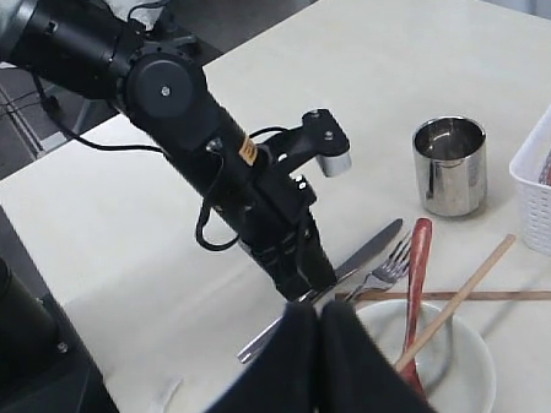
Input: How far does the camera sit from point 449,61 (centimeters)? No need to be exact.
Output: 78 centimeters
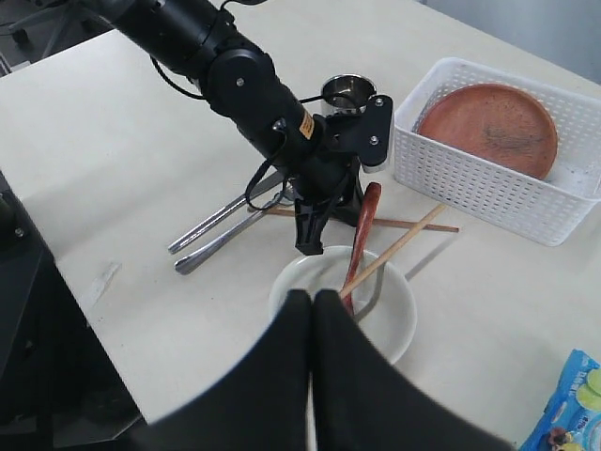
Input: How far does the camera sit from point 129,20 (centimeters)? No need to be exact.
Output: 32 centimeters
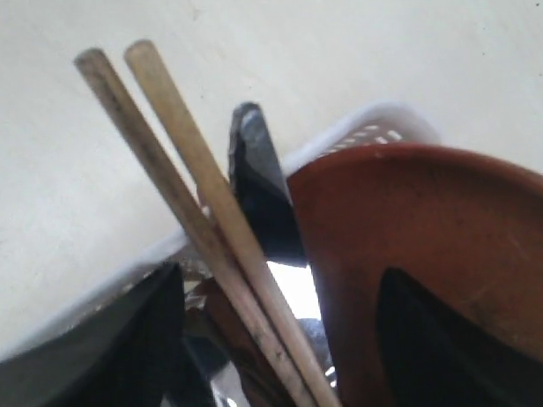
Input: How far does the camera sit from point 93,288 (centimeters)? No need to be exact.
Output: 18 centimeters
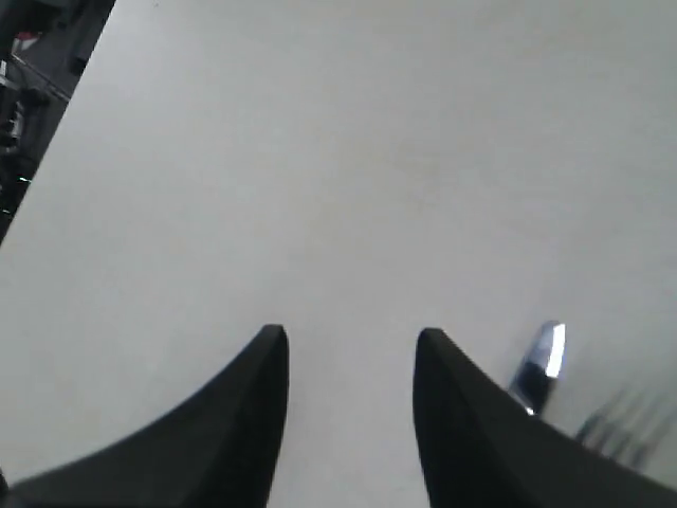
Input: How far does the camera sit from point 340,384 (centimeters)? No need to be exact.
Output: 27 centimeters
